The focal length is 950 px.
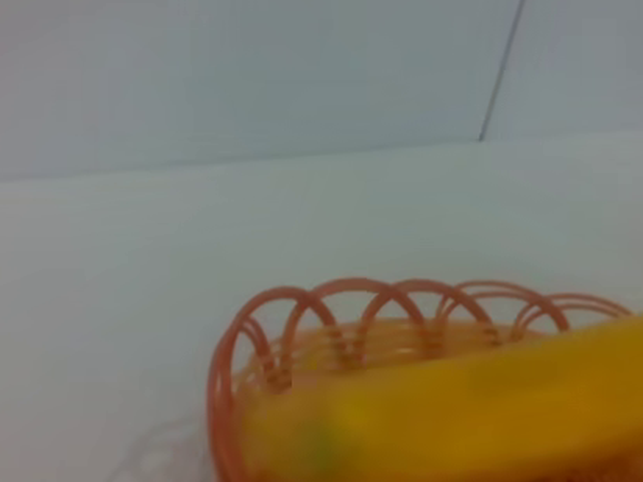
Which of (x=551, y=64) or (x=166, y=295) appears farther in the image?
(x=551, y=64)

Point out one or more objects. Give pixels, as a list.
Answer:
- basket [238, 386]
- banana [503, 407]

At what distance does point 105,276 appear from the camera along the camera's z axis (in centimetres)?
37.9

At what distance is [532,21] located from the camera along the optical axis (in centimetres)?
64.5

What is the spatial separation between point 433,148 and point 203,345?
1.081 feet

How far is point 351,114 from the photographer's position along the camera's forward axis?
57.1 cm

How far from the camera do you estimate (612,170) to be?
0.673 metres

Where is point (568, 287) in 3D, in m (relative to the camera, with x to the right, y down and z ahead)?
(0.118, 0.023, 0.466)

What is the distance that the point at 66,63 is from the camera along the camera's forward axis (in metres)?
0.428

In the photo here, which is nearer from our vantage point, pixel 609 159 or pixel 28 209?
pixel 28 209

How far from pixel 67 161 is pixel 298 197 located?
0.403ft

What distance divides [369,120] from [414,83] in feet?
0.127

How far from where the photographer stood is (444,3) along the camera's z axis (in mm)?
579

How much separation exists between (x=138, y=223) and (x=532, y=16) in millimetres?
336

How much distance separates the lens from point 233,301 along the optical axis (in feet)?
1.251

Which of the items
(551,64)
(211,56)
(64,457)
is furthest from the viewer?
(551,64)

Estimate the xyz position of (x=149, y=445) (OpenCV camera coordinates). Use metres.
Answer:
(-0.052, 0.062, 0.285)

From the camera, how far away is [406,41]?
573 mm
